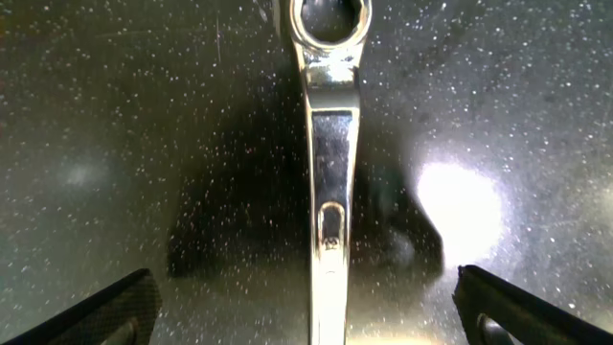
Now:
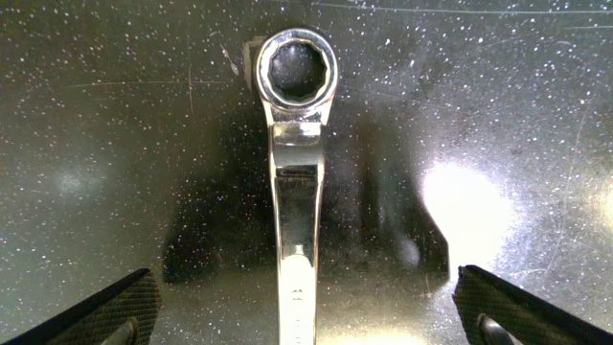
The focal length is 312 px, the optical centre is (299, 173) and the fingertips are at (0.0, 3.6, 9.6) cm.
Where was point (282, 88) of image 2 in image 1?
[312, 33]
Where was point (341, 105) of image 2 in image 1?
[371, 51]
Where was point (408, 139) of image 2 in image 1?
[439, 86]
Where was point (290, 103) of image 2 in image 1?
[323, 45]
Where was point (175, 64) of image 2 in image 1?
[203, 11]
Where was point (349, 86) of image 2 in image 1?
[379, 32]
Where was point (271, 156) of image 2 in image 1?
[307, 100]
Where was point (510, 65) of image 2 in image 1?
[545, 6]
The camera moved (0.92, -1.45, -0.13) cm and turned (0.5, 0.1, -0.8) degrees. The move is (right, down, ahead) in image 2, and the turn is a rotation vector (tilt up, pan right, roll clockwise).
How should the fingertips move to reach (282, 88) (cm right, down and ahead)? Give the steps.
Same point in image 1: (312, 33)
Lens distortion: small
Without the rotation = (312, 33) rotated by (-0.5, -0.1, 0.8) degrees = (313, 36)
Shift in y = 36 − 88 = -52 px
Pixels from centre = 36 − 173 = -137 px
Depth = (focal length × move down − pixels from centre × move ahead) ÷ shift = (312 × (-1.45) − (-137) × (-0.13)) ÷ (-52) = (-452.4 − 17.81) ÷ (-52) = -470.21 ÷ (-52) = 9.0 cm
Right of the camera = (x − centre x) × depth ÷ focal length = (282 − 299) × 9.0 ÷ 312 = -0.5 cm
Down from the camera = (y − centre y) × depth ÷ focal length = (88 − 173) × 9.0 ÷ 312 = -2.5 cm
From the fingertips = (right, down, depth) − fingertips = (-0.5, -2.5, 9.0) − (0.0, 3.6, 9.6) = (-0.5, -6.1, -0.6) cm
If I closed now, would that point be between the fingertips? no
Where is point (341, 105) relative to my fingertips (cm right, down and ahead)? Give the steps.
Same point in image 1: (371, 51)
Lens distortion: small
Without the rotation = (371, 51) rotated by (-0.5, -0.1, 0.8) degrees = (372, 55)
Shift in y = 55 − 105 = -50 px
Pixels from centre = 55 − 173 = -118 px
Depth = (focal length × move down − pixels from centre × move ahead) ÷ shift = (312 × (-1.45) − (-118) × (-0.13)) ÷ (-50) = (-452.4 − 15.34) ÷ (-50) = -467.74 ÷ (-50) = 9.4 cm
Right of the camera = (x − centre x) × depth ÷ focal length = (341 − 299) × 9.4 ÷ 312 = 1.3 cm
Down from the camera = (y − centre y) × depth ÷ focal length = (105 − 173) × 9.4 ÷ 312 = -2.0 cm
From the fingertips = (right, down, depth) − fingertips = (1.3, -2.0, 9.4) − (0.0, 3.6, 9.6) = (1.3, -5.6, -0.2) cm
If I closed now, would that point be between the fingertips? no
